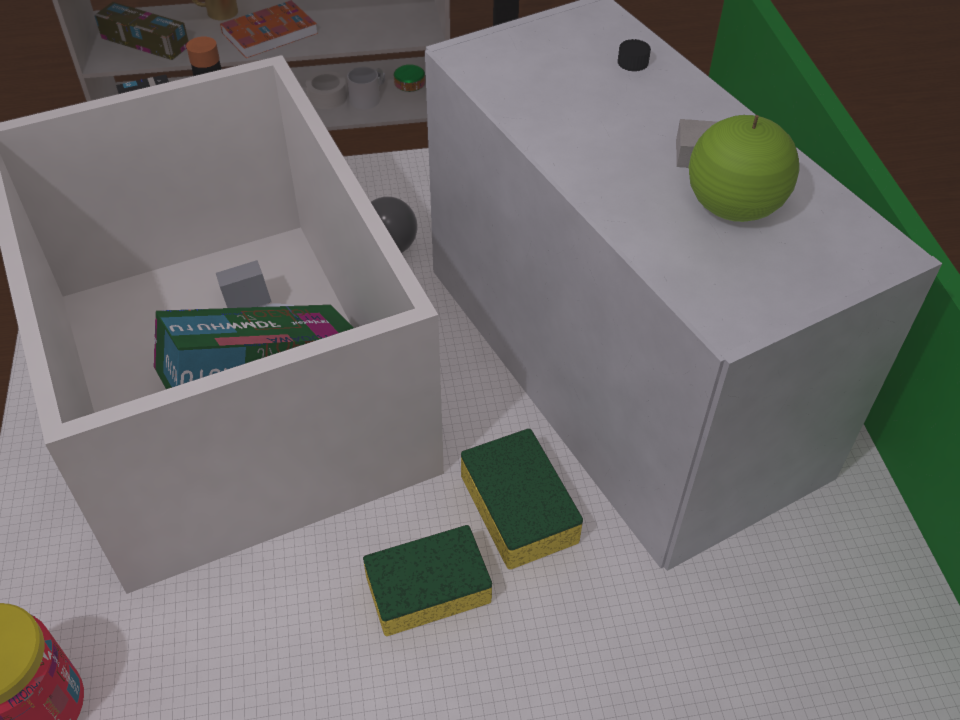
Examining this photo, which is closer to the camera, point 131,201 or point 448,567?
point 448,567

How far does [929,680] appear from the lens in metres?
0.824

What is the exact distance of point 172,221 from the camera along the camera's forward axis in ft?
3.580

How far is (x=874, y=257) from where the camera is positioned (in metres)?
0.744

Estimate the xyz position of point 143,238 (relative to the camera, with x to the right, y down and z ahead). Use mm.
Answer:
(-366, -132, 1090)

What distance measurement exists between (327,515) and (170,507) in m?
0.155

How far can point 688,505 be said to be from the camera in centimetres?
80.8

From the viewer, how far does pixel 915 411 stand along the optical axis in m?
0.899

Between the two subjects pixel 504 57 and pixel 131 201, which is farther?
pixel 131 201

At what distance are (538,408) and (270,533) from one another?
0.947ft

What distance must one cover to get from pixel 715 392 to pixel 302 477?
1.189 ft

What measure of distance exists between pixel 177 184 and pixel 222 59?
1.511 meters

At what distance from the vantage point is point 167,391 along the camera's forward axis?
73.4 centimetres

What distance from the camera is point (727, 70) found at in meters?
1.222

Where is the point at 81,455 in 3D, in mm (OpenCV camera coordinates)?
(-288, 69, 726)

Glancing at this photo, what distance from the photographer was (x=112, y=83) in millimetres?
2701

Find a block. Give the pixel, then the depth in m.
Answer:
(243,286), 1.039 m

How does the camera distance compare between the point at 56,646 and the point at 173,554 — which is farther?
the point at 173,554
